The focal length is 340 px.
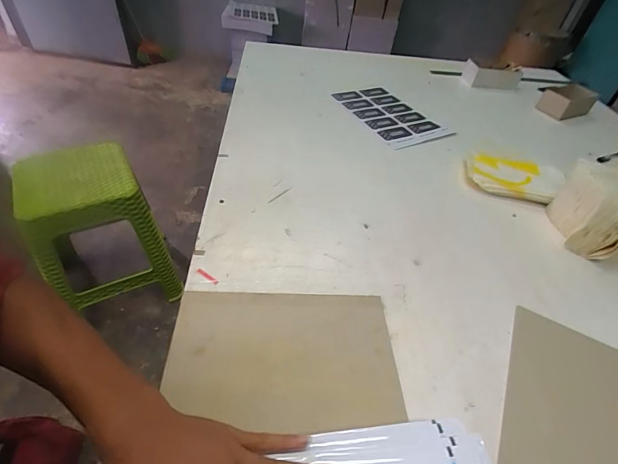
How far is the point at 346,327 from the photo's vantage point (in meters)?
0.468

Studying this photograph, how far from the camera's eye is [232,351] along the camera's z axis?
434mm

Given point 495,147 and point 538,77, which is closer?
point 495,147

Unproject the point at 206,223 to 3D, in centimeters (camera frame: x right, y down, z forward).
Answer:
(-17.4, -1.5, 58.1)

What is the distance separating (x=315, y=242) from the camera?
57.4 cm

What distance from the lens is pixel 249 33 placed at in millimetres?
2165

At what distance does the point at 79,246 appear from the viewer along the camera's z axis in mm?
1347

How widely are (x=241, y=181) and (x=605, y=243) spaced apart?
2.150 ft

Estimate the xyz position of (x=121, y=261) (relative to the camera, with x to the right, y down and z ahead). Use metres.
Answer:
(-0.722, 0.114, 1.329)

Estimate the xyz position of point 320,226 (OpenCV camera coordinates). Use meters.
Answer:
(0.021, -0.009, 0.605)

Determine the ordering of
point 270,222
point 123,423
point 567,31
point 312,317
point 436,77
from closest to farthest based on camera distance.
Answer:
point 123,423, point 312,317, point 270,222, point 436,77, point 567,31

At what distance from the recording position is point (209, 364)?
0.415m

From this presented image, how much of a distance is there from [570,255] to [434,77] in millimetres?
708

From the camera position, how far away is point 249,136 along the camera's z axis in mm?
853

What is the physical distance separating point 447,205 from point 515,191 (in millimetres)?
146

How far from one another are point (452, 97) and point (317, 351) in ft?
3.153

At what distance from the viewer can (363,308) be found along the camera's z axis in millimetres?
495

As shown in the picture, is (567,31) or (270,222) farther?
(567,31)

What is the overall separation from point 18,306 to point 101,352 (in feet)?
0.313

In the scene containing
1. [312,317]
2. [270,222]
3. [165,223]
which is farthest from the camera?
[165,223]

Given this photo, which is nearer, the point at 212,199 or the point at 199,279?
the point at 199,279

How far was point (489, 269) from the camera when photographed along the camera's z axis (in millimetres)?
574

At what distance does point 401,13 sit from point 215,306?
195.6 cm
